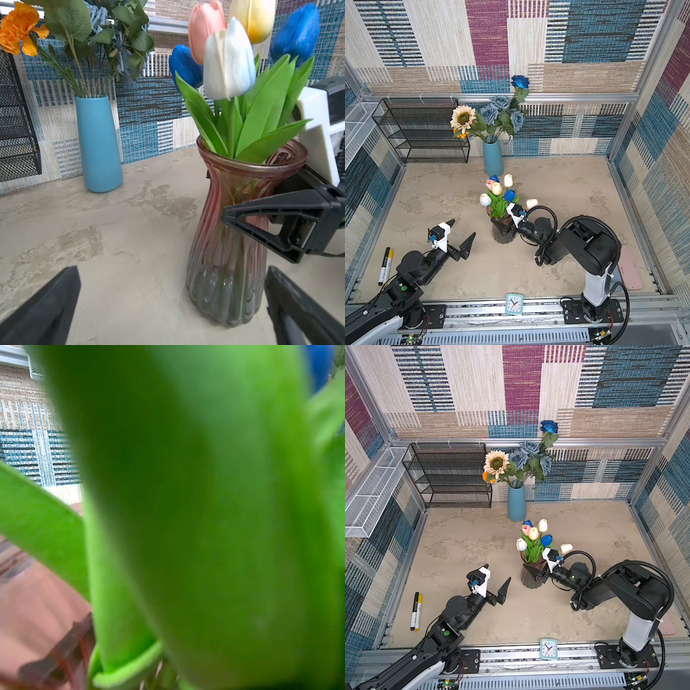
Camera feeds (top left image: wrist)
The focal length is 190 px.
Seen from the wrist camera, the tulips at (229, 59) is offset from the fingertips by 3.8 cm right.
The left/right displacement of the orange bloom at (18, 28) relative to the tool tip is 21.9 cm left.
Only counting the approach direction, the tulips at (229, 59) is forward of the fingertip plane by 7.2 cm.
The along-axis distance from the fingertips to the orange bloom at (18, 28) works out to 28.1 cm.
